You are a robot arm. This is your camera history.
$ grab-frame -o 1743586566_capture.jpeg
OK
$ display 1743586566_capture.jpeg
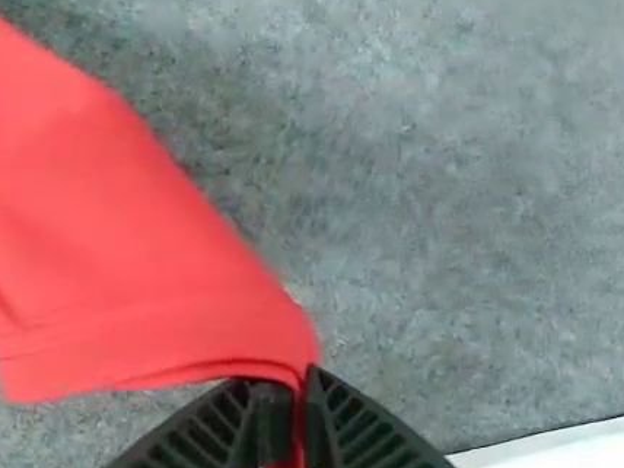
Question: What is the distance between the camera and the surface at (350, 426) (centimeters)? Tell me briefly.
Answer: 11.2 cm, roughly.

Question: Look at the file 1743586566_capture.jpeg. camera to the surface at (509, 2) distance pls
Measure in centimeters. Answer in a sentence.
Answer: I'd say 33.3 cm.

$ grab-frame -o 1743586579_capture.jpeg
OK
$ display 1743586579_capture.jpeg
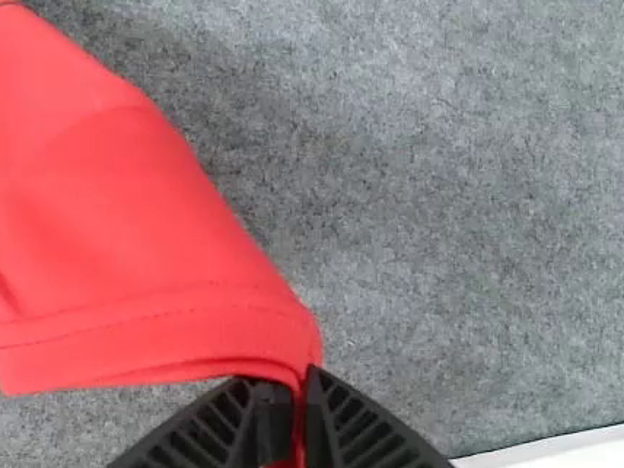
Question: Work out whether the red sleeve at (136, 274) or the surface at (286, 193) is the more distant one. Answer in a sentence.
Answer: The surface at (286, 193), it's more distant.

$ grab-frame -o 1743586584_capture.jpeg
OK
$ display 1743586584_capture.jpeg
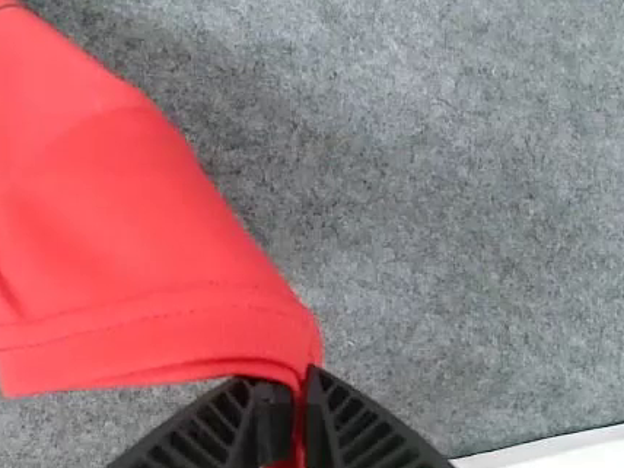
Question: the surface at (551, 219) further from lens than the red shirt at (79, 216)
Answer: yes

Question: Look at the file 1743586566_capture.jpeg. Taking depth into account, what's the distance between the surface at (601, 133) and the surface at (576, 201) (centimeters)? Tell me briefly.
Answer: Straight line: 3.9 cm.

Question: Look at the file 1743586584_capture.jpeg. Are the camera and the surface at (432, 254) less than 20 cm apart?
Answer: no

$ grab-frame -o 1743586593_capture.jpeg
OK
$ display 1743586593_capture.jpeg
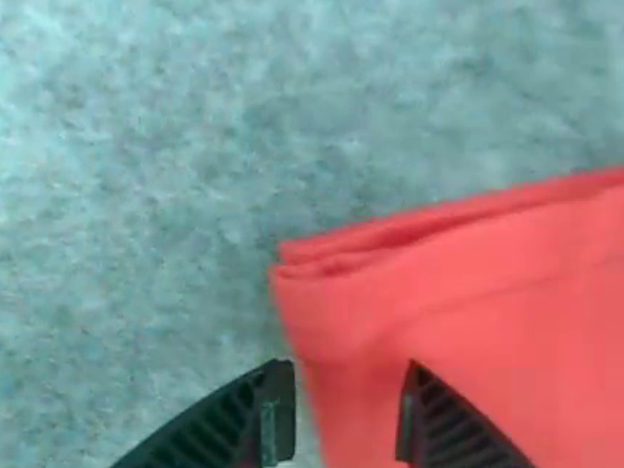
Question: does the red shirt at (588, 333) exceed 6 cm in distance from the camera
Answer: yes

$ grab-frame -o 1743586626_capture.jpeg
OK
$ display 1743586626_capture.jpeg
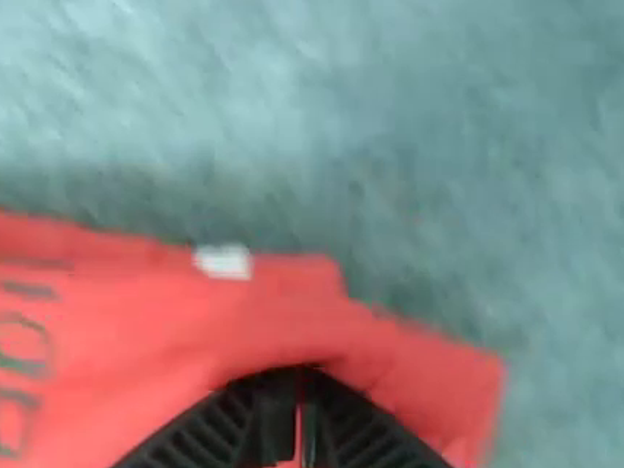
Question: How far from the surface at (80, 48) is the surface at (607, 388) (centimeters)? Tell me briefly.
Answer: About 13.9 cm, straight-line.

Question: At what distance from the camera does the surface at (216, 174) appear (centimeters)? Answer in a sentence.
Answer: It's about 14.5 cm away.

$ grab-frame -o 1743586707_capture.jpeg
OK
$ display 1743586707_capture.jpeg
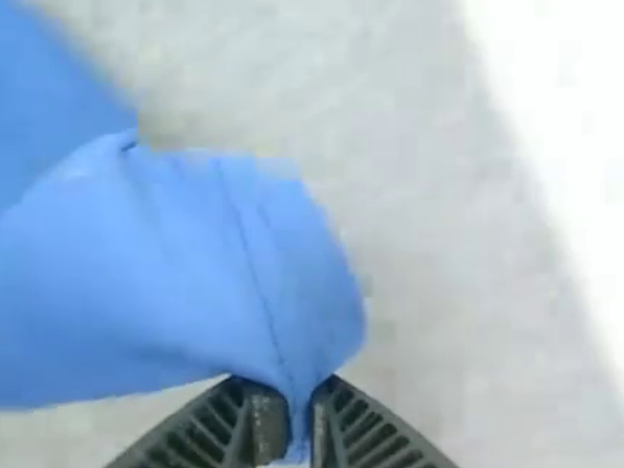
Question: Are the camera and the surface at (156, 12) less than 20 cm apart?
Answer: no

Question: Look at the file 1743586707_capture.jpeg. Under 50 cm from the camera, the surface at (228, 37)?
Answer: yes

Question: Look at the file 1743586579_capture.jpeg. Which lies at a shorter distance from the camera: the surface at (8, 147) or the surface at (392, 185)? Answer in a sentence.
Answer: The surface at (8, 147) is nearer the lens.

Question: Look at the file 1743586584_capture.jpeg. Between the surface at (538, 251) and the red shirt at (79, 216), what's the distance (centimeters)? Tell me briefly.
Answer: Roughly 23.7 cm in a straight line.

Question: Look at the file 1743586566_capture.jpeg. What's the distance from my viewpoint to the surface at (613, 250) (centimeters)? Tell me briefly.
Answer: Approximately 34.2 cm.

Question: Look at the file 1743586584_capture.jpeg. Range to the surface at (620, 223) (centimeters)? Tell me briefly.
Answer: Depth: 34.1 cm.

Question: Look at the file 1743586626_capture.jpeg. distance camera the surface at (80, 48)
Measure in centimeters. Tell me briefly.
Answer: Approximately 14.1 cm.

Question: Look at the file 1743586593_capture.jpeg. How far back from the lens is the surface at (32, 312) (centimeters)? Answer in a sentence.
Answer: It's roughly 13.9 cm from the lens.

